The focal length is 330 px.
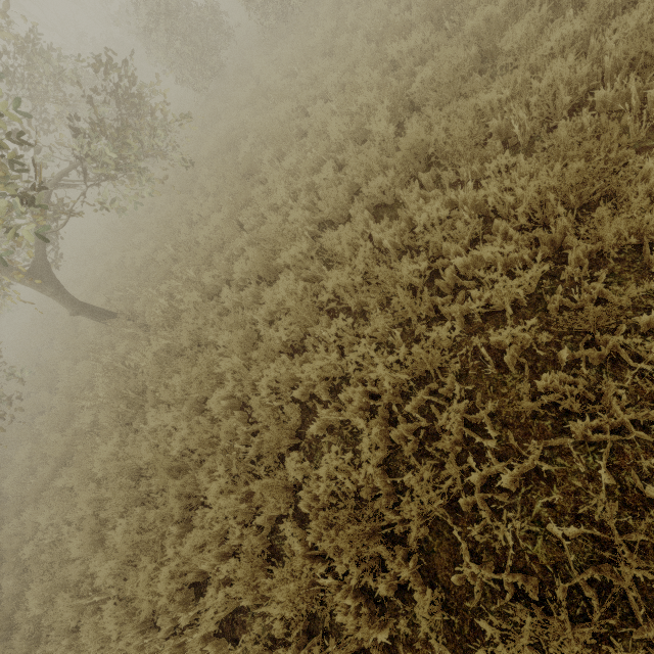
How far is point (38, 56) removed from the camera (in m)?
8.25

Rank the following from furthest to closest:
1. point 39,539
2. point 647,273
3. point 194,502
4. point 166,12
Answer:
point 166,12 > point 39,539 > point 194,502 > point 647,273

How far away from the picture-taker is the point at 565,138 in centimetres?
374

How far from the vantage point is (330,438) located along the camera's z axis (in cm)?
427

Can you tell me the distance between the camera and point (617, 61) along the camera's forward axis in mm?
3914

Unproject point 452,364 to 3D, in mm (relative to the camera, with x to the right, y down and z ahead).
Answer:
(1424, 424, 3719)

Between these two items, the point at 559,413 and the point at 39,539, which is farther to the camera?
the point at 39,539

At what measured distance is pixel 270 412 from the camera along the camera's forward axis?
493cm

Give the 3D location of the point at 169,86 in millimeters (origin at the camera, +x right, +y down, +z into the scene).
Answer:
(-10033, -15294, 20781)

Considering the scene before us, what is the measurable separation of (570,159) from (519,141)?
35.2 inches

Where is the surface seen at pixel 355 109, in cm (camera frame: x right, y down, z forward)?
(56, -429, 646)

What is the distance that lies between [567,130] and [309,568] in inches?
229

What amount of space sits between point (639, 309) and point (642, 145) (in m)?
2.00

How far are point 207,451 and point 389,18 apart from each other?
10155mm

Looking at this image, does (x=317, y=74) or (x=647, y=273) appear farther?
(x=317, y=74)

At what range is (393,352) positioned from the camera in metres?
4.39

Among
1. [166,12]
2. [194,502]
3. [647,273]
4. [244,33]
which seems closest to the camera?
[647,273]

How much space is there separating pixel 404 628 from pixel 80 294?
15.8 metres

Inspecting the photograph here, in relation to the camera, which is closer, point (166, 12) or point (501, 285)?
point (501, 285)

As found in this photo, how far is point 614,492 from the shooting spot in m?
2.65

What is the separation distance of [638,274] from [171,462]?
6599 millimetres

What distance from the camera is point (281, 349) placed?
208 inches

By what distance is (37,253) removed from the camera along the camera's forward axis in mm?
7980
